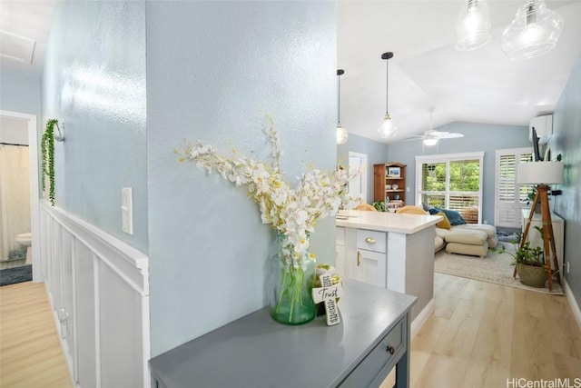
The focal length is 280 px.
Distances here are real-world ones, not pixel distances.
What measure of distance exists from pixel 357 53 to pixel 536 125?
4346 mm

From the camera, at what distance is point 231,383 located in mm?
628

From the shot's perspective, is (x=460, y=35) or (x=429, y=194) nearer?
(x=460, y=35)

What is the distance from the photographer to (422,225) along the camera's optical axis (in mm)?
2252

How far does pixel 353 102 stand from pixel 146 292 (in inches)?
196

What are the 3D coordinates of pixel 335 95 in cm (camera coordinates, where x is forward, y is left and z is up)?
(128, -21, 45)

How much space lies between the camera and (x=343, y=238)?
2.41m

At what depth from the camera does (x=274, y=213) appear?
84cm

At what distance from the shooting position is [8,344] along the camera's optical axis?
2119 millimetres

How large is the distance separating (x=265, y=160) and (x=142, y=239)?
0.45 meters

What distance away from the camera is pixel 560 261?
11.1ft

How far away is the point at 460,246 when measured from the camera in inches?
182

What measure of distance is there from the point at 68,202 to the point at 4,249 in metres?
3.91

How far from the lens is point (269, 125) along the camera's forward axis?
3.17 feet

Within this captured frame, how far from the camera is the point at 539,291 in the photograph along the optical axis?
314 centimetres

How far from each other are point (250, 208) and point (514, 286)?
3804mm

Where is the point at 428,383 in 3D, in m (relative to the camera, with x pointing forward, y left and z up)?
(1.76, -0.88, -1.19)

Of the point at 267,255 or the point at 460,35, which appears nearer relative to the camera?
the point at 267,255

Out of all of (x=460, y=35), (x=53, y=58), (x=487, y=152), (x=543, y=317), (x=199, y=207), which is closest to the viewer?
(x=199, y=207)

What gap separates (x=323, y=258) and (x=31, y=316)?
2.98 metres

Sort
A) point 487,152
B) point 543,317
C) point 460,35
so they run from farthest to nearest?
point 487,152, point 543,317, point 460,35

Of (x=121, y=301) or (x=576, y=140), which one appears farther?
(x=576, y=140)

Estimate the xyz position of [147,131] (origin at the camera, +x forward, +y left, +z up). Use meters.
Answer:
(0.67, 0.34, 0.15)
